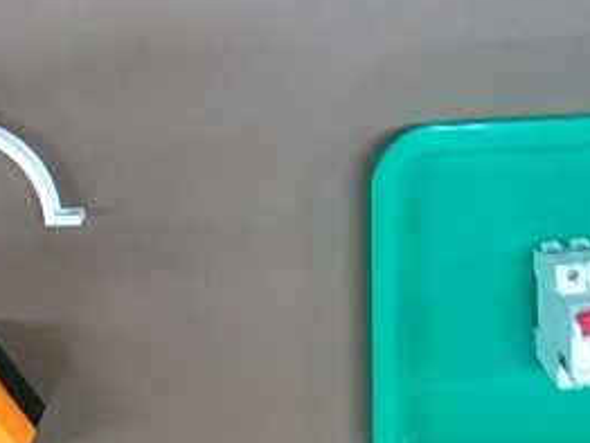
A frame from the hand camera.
Say how far the surface at (505, 324) is from the surface at (588, 243). In m, please. Reply in plain English.
My estimate is 0.070 m.
Say how far the surface at (106, 246) is from the surface at (156, 140). In m, please. Reply in plain English.
My estimate is 0.074 m.
Say how far the surface at (145, 43) is from the surface at (296, 351). In m, please. Reply in plain English.
My estimate is 0.213 m.
I'd like the distance from the camera to the surface at (588, 243). In m, please. Reply in plain English.
0.542 m or so.
If I'm looking through this camera, how far away is the surface at (106, 246), in m? Reply in plain English.
The depth is 0.531 m.
Tell me the distance between the camera and the surface at (505, 324). In m, please. Reply in plain English.
0.559 m or so.
Find the distance between the surface at (296, 351) and the camera. In m, please. Reply in plain English.
0.558 m or so.
I want to know how far the surface at (104, 64) is from the camera. In m, please. Reply in plain English.
It's roughly 0.501 m from the lens.
